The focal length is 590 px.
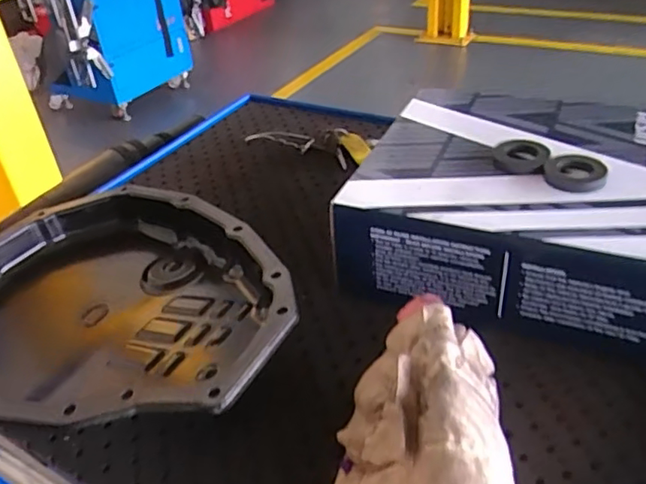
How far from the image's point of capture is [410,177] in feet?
1.325

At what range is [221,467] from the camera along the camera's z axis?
330 mm

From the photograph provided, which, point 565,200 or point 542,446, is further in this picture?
point 565,200

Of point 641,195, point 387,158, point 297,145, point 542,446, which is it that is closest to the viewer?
point 542,446

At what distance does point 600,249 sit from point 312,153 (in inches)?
13.25

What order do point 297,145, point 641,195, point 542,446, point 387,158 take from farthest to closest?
1. point 297,145
2. point 387,158
3. point 641,195
4. point 542,446

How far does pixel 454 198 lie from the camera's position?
376 mm

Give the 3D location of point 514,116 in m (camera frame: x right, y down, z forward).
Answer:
(0.149, -0.097, 0.461)

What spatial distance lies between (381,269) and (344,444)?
120mm

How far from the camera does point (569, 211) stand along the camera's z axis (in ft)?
1.160

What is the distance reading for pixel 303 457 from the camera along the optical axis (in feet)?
1.082

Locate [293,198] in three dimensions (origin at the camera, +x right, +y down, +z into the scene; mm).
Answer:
(-27, -40, 546)

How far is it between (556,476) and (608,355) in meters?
0.086

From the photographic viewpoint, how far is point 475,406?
0.910ft

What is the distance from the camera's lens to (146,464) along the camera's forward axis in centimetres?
33.5

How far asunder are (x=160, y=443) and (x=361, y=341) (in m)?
0.141

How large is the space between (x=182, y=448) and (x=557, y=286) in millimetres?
238

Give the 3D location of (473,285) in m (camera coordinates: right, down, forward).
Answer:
(0.095, 0.028, 0.373)

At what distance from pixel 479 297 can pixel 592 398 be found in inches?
3.37

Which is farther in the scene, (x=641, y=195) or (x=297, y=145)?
(x=297, y=145)

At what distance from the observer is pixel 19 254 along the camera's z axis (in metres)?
0.481

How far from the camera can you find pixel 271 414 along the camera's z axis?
0.356 meters

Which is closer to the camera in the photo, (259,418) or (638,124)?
(259,418)
